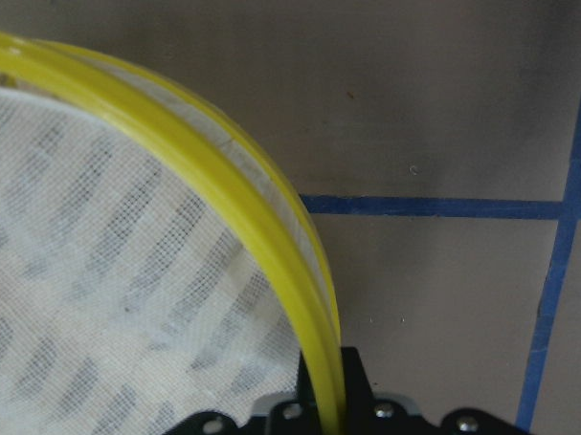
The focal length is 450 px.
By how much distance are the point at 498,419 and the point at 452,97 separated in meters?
0.154

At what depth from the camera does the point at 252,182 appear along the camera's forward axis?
0.123m

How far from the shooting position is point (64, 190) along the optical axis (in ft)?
0.487

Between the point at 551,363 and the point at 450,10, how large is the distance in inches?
8.07

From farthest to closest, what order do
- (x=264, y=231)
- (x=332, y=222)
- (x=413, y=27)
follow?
(x=332, y=222) > (x=413, y=27) > (x=264, y=231)

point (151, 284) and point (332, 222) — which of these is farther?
point (332, 222)

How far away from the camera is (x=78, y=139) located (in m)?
0.143

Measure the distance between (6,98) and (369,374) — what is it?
0.733ft

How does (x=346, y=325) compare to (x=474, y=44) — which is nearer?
(x=474, y=44)

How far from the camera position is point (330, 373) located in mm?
120

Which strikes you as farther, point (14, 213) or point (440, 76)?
point (440, 76)

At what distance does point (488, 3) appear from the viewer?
203 mm

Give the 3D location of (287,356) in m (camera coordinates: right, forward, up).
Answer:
(-0.001, 0.154, -0.048)

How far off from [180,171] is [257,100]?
0.376 ft

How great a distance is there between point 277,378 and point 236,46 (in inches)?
5.83

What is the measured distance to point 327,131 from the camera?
0.220m

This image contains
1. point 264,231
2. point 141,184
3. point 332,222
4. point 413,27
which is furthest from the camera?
point 332,222

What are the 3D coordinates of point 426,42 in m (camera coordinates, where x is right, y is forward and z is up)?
(0.064, 0.208, 0.082)

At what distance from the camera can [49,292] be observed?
162 mm

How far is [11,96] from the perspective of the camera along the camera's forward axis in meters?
0.137

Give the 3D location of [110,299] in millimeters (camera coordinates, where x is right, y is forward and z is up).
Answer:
(-65, 161, -30)

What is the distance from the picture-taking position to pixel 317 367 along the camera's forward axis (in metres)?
0.119
